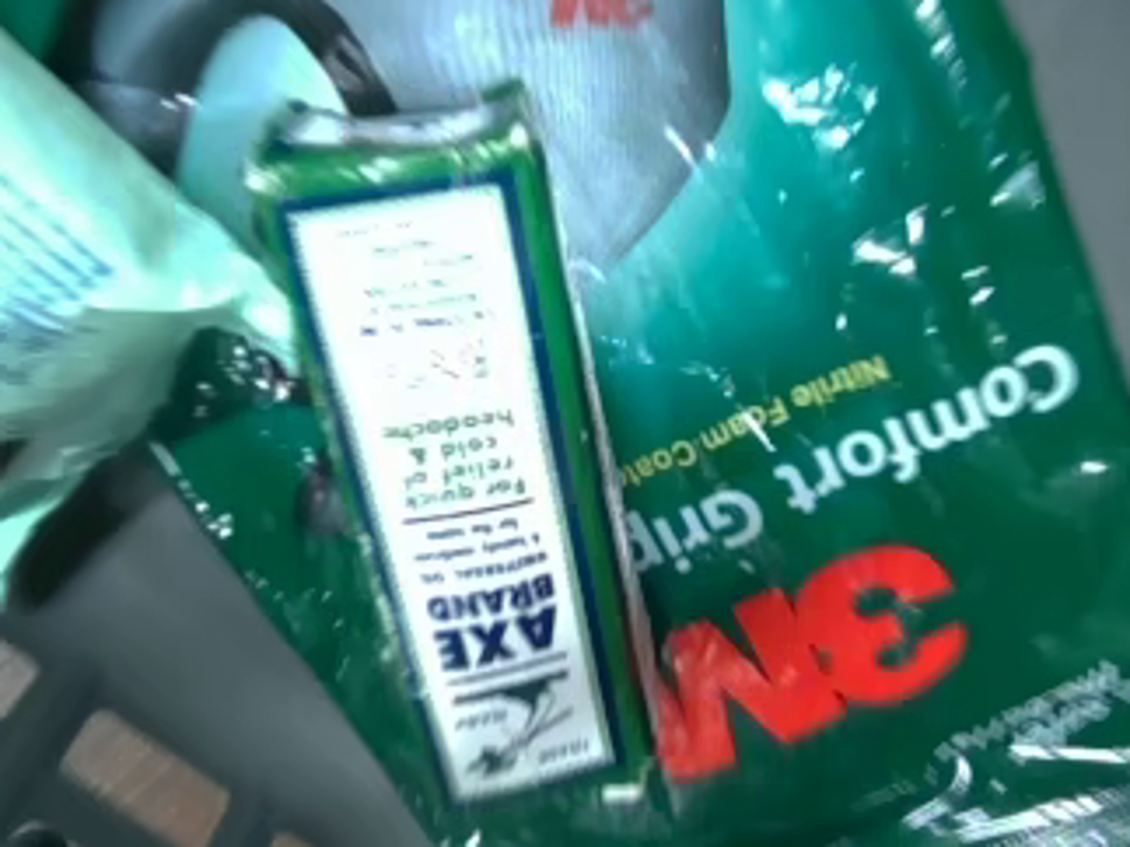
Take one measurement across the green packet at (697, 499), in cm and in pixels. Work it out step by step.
True size ≈ 12.9 cm
Endpoints: (327, 679), (1095, 306)
Size in pixels = √((1095 - 327)² + (679 - 306)²) = 854 px
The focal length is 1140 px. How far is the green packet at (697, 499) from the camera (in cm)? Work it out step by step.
Distance = focal length × true size / size in pixels = 1140 × 12.9 / 854 = 17.2 cm
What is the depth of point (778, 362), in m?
0.160
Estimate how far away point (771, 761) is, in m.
0.190
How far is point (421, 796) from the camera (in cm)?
18.8
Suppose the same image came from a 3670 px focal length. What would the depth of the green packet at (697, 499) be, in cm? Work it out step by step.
Distance = focal length × true size / size in pixels = 3670 × 12.9 / 854 = 55.4 cm
